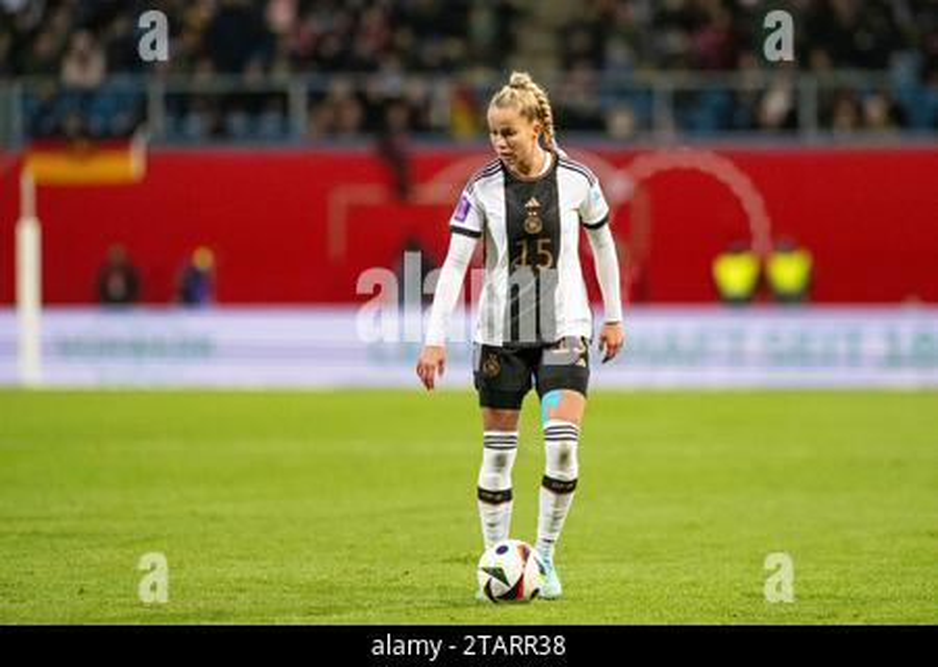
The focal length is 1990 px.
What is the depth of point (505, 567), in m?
9.41
